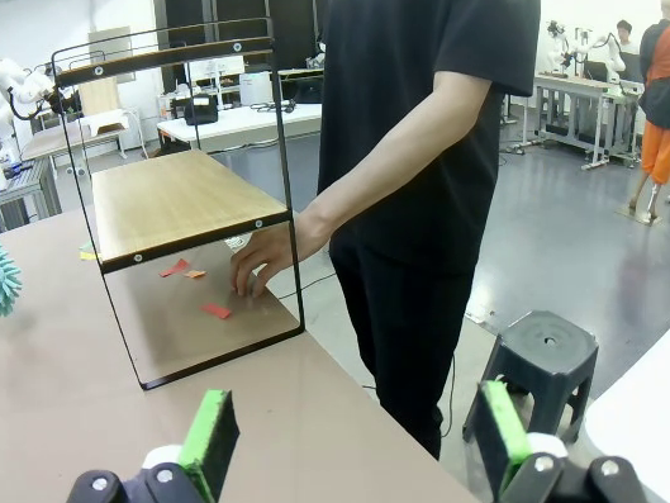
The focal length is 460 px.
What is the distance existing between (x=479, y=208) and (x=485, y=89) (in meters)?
0.185

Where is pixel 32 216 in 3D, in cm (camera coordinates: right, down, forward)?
(-176.4, -21.4, 224.4)

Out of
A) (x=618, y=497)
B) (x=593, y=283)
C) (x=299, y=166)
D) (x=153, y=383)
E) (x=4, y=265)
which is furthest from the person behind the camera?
(x=299, y=166)

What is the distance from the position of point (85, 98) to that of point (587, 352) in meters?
2.466

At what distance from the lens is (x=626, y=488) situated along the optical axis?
7.5cm

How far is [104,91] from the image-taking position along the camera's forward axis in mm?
2090

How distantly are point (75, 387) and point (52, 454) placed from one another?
0.107m

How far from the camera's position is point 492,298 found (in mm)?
2098

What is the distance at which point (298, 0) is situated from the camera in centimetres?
650.7

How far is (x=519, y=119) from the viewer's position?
5.371 metres

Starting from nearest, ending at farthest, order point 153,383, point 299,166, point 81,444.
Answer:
point 81,444 < point 153,383 < point 299,166

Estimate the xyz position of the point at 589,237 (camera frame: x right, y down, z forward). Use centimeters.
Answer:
(161.8, -9.4, 258.6)

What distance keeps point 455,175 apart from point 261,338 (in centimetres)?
33.4

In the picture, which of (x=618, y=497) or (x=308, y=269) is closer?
(x=618, y=497)

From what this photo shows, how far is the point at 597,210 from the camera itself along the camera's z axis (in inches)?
116.23

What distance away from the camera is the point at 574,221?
9.280ft

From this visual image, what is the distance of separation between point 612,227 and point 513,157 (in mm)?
1655

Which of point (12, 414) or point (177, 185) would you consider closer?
point (12, 414)

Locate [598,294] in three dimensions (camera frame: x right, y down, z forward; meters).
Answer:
(1.337, 0.213, 2.039)

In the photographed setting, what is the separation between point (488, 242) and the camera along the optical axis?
8.587 feet

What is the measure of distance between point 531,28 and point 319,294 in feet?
6.013

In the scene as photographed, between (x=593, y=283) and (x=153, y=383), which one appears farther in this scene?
(x=593, y=283)

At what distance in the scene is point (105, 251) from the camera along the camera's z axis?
416 millimetres
